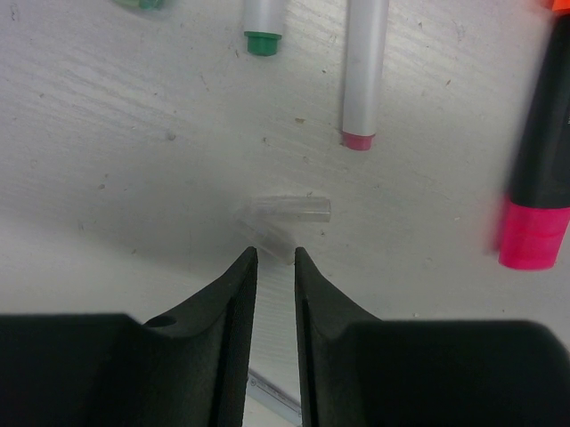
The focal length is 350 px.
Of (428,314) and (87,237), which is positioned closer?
(87,237)

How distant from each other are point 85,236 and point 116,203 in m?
0.022

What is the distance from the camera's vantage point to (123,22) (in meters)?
0.117

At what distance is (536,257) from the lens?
0.156m

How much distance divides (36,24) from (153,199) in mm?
70

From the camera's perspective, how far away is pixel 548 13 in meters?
0.127

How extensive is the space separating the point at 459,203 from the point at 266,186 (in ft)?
0.290

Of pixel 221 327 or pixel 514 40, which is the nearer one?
pixel 221 327

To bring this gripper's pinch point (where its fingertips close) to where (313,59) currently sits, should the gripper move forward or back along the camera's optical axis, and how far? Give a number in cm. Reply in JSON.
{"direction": "back", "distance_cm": 2.1}

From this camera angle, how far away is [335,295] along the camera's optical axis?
96mm

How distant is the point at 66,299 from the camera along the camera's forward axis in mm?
162

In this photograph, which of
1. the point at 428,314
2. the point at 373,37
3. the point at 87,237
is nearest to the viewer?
the point at 373,37

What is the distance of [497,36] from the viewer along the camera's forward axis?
12.9 cm

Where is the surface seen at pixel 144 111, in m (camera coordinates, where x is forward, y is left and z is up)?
(0.130, 0.055, 0.039)

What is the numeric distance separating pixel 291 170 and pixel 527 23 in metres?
0.104

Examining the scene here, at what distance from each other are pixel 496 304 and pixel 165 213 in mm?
178

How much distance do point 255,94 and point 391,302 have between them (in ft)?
0.402

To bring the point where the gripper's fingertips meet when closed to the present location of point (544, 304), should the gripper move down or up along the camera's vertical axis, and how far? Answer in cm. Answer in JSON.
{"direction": "down", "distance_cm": 2.5}

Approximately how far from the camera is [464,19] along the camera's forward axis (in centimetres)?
12.5

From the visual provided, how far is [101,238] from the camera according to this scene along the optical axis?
0.150 meters

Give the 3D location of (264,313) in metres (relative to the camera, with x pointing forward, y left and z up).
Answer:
(0.176, 0.013, -0.049)

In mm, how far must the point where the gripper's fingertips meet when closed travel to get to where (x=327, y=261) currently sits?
31

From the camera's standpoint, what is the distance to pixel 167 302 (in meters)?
0.167

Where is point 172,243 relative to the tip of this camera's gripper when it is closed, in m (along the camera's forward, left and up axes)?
(0.006, 0.044, 0.012)

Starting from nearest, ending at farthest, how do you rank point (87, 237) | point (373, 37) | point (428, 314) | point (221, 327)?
1. point (221, 327)
2. point (373, 37)
3. point (87, 237)
4. point (428, 314)

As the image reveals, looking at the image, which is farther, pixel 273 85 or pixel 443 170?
pixel 443 170

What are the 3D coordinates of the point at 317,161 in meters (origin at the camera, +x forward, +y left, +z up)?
(0.144, -0.011, 0.023)
